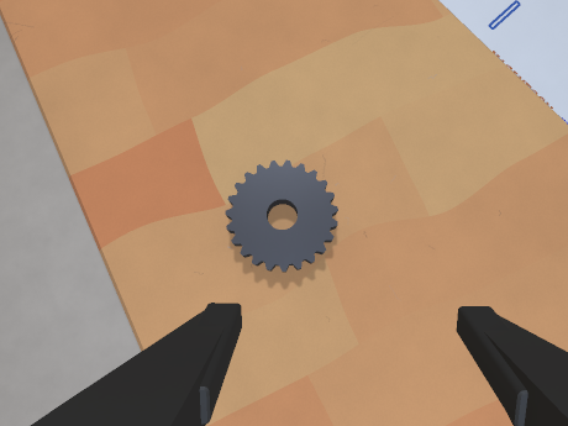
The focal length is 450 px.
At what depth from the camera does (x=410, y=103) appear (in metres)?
0.223

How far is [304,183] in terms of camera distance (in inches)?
8.05

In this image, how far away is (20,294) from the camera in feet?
2.660

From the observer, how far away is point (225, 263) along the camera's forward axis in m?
0.211

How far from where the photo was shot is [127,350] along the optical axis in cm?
79.2

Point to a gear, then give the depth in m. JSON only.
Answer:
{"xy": [274, 194], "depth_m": 0.204}

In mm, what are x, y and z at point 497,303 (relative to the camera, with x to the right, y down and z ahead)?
(100, 42, 206)

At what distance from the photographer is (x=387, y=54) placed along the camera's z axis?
8.94 inches

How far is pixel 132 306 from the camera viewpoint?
209 mm

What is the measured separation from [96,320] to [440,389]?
722 millimetres

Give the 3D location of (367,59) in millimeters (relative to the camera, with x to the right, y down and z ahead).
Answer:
(43, -78, 227)

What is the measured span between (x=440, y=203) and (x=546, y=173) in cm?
5.6

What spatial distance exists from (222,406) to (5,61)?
0.917 metres

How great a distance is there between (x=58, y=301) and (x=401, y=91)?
0.762 metres

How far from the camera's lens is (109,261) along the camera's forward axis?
21.2 centimetres
